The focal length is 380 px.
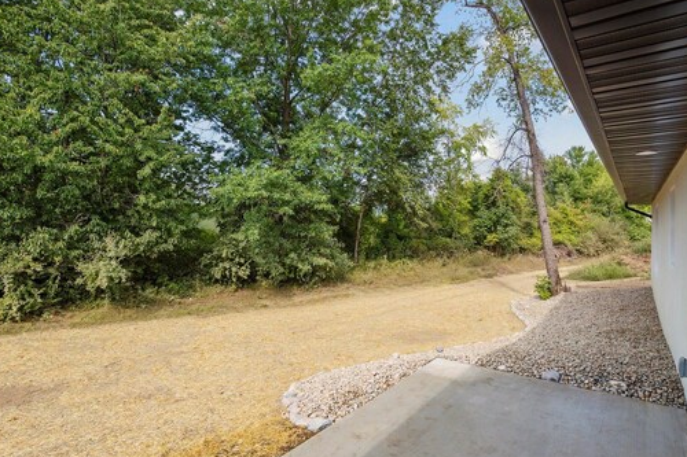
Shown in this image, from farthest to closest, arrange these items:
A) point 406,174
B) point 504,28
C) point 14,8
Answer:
1. point 406,174
2. point 504,28
3. point 14,8

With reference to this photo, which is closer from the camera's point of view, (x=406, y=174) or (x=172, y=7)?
(x=172, y=7)

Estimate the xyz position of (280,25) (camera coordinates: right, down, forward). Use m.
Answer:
(-1.59, -5.31, 10.14)

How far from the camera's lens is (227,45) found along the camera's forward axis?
1005cm

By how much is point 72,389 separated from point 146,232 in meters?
4.40

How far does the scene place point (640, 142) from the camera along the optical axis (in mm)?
2661

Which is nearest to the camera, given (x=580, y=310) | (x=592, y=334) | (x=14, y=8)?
(x=592, y=334)

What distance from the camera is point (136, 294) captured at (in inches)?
325

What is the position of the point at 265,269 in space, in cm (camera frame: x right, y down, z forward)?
(-190, 104, 972)

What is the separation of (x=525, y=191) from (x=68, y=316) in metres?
15.2

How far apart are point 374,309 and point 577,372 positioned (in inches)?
198

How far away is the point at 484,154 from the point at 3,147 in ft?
32.9

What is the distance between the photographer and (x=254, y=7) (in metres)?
9.58

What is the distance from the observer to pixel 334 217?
1173 centimetres

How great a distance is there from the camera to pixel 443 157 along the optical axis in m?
12.7

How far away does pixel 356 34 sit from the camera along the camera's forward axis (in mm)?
11188

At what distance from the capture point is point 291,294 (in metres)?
9.74

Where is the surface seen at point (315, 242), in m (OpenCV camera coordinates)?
(-0.71, 0.38, 10.34)

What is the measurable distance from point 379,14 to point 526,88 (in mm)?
4977

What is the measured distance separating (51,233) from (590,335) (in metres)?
8.92

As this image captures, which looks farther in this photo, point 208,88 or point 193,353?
point 208,88

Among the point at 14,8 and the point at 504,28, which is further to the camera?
the point at 504,28

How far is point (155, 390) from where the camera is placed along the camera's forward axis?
4.09 m
